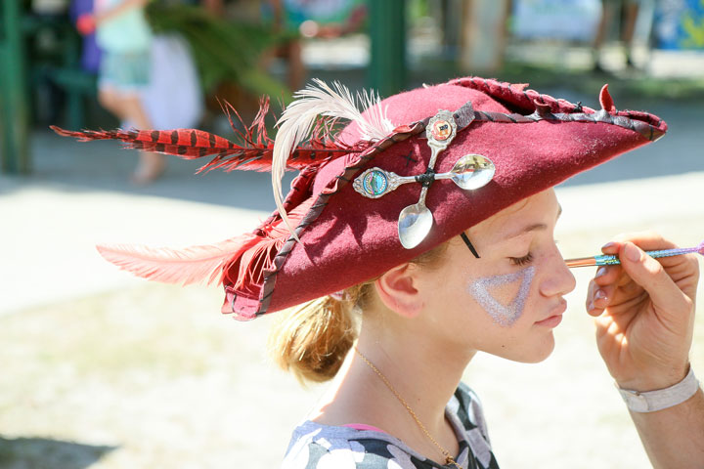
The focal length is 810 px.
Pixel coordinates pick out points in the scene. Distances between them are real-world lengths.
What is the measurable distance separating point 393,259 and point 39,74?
8.71m

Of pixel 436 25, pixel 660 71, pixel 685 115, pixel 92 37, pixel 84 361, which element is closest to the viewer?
pixel 84 361

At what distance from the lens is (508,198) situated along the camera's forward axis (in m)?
1.34

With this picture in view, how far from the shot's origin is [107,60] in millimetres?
6691

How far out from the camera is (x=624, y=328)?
1729 mm

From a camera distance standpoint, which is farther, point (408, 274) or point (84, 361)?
point (84, 361)

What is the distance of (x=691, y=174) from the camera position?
690 centimetres

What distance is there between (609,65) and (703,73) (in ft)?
5.35

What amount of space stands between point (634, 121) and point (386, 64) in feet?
20.9

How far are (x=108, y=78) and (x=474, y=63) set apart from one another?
693 cm

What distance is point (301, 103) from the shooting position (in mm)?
1444

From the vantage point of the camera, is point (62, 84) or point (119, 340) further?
point (62, 84)

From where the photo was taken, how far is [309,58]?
17.0m

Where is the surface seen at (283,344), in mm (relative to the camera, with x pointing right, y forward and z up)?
(-154, 1801, -245)

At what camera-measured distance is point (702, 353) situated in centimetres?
369

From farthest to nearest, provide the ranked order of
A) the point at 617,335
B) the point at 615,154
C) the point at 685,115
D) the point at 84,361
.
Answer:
1. the point at 685,115
2. the point at 84,361
3. the point at 617,335
4. the point at 615,154

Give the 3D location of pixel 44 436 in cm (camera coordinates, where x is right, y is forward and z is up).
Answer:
(-119, 312, -78)

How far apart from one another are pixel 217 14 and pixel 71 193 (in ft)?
9.25

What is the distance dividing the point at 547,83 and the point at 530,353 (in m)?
11.2

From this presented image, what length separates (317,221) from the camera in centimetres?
139

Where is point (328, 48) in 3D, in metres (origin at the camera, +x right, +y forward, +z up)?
(-0.59, 19.78, 4.57)

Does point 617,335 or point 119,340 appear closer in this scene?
point 617,335

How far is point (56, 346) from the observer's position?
3854 mm
